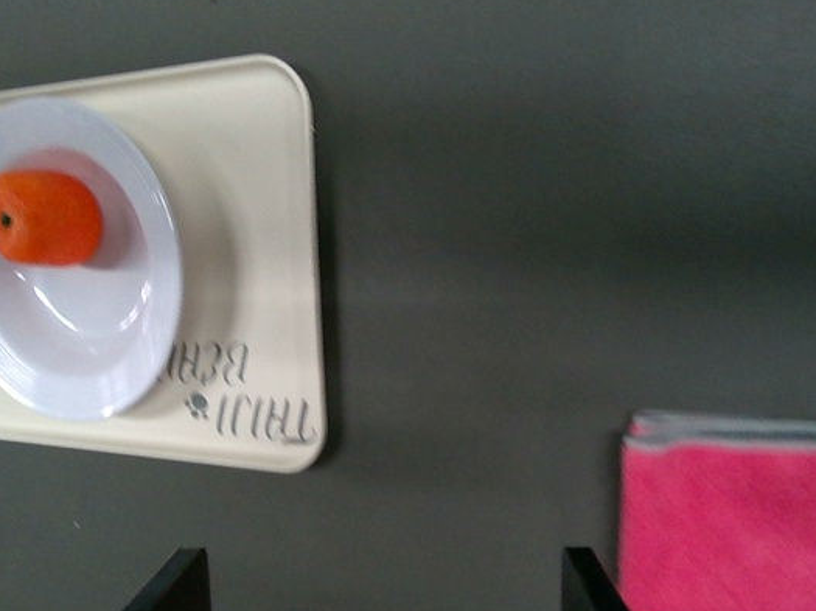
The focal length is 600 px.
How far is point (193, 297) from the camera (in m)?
0.43
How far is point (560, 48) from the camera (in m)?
0.32
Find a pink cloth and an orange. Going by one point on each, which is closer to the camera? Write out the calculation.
Pink cloth: at (742, 524), depth ≈ 31.7 cm
Orange: at (42, 216), depth ≈ 39.4 cm
Comparison: 31.7 < 39.4
Closer to the camera: pink cloth
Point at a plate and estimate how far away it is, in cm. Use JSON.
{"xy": [84, 356], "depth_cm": 46.6}
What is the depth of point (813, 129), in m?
0.29
